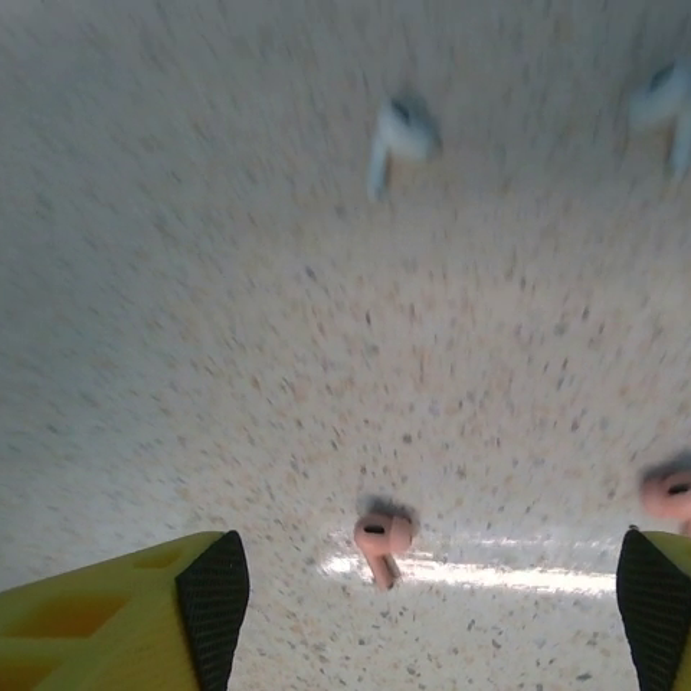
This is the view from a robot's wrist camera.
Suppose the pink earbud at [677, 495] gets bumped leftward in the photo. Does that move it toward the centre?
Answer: yes
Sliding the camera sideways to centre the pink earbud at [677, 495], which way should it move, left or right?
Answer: right
